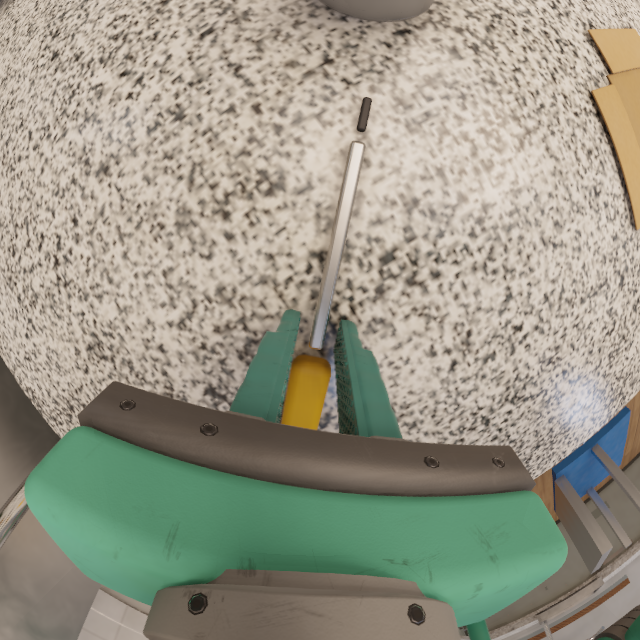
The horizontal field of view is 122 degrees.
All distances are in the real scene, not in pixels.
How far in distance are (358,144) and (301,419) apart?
0.612ft

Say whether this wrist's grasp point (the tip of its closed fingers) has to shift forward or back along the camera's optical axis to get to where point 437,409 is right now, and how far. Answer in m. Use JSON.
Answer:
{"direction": "forward", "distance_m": 0.023}

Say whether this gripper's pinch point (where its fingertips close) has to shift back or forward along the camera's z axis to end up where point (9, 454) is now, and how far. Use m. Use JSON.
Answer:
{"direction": "forward", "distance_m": 0.073}

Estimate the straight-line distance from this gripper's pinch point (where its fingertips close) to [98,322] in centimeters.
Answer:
18.8

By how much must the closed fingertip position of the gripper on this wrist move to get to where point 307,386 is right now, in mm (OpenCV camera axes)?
(-7, 37, -12)

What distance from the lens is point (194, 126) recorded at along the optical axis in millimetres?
160

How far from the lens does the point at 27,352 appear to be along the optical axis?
0.222m

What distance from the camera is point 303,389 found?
0.197 m

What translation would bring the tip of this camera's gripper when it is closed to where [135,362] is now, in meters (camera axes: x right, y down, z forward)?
(-0.155, 0.028, 0.012)

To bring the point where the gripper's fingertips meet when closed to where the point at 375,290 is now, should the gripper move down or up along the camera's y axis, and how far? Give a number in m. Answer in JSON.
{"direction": "up", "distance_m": 0.027}

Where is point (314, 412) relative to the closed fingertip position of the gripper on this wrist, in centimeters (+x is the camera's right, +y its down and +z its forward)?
(-0.2, 5.7, -0.4)

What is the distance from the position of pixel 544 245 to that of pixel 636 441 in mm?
3512

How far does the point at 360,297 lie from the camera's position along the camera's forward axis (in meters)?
0.200

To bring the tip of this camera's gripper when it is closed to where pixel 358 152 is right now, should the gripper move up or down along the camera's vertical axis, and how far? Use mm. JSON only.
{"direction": "up", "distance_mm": 109}

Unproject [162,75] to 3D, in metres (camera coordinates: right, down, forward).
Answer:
(-0.114, -0.176, 0.144)

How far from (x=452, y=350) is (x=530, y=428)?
15.0 centimetres

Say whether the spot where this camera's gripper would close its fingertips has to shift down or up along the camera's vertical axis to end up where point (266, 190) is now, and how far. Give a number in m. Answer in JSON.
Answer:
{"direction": "up", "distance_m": 0.090}

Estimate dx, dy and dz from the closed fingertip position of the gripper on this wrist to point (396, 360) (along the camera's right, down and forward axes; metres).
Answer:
(0.058, 0.022, 0.007)

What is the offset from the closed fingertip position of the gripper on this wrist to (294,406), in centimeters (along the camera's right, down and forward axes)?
(-1.6, 5.3, -0.6)

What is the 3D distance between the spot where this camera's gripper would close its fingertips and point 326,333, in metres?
0.006
